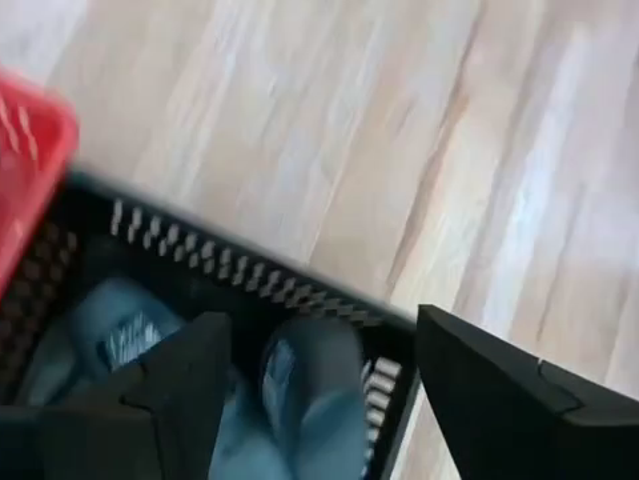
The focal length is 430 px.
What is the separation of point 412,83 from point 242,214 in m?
0.13

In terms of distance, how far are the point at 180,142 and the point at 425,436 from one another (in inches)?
8.06

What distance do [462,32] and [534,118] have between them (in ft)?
0.24

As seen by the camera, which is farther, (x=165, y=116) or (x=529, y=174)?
(x=529, y=174)

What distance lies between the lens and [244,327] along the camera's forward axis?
0.661 ft

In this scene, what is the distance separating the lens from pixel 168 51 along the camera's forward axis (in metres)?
0.20

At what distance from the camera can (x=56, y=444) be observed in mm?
36

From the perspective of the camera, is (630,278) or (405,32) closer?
(405,32)

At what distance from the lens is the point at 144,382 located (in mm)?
63

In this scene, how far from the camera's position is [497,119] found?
28.1cm

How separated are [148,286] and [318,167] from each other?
0.338 ft

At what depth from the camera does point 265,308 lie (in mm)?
207

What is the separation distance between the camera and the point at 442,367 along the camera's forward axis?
0.301 feet

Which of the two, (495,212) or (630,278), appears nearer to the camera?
(495,212)

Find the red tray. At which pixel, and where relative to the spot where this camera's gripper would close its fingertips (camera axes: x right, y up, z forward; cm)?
[4, 134], offset (-11.3, 5.8, 3.5)

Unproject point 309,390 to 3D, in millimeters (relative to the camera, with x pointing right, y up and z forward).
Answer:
(-4, -55, 159)

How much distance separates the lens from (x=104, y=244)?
0.18 meters

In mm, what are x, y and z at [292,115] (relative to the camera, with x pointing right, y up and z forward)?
(-14, 64, 221)
